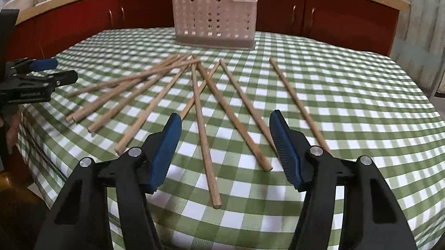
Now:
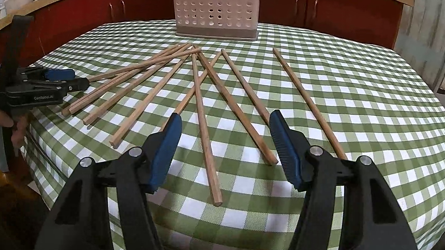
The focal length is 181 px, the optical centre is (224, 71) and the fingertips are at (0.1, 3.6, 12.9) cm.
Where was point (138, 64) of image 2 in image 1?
[139, 74]
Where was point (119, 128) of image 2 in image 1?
[123, 136]
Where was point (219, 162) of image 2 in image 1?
[218, 168]
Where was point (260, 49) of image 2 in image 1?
[257, 59]
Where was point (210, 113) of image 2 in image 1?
[209, 122]
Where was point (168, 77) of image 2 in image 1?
[168, 87]
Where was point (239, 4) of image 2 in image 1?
[237, 15]
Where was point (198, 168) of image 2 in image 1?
[198, 173]
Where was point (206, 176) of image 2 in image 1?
[205, 181]
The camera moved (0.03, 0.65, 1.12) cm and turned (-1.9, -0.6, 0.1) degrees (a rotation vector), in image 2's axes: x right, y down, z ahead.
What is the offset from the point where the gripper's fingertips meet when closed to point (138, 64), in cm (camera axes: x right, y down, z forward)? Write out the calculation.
In image 1: (139, 74)
Lens distortion: small
With the camera's turn undone = (139, 74) rotated by (1.9, 0.6, -0.1) degrees = (141, 68)
Disparity in y = 68 − 64 = 4 px, too small to triangulate
Depth ≈ 26.0 cm
Right of the camera ≈ -13.4 cm
Down from the camera ≈ -1.1 cm
Offset = (right, down, depth) − fingertips = (-13.4, -1.1, 26.0) − (0.1, 3.6, 12.9) = (-13.5, -4.7, 13.1) cm
If I closed now, would that point be between the fingertips? no
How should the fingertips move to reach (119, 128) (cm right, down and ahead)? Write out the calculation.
In image 1: (123, 136)
Lens distortion: too large to triangulate
Depth ≈ 14.8 cm
Right of the camera ≈ -10.2 cm
Down from the camera ≈ 5.5 cm
Offset = (right, down, depth) − fingertips = (-10.2, 5.5, 14.8) − (0.1, 3.6, 12.9) = (-10.3, 1.9, 1.9) cm
If I closed now, would that point be between the fingertips? no
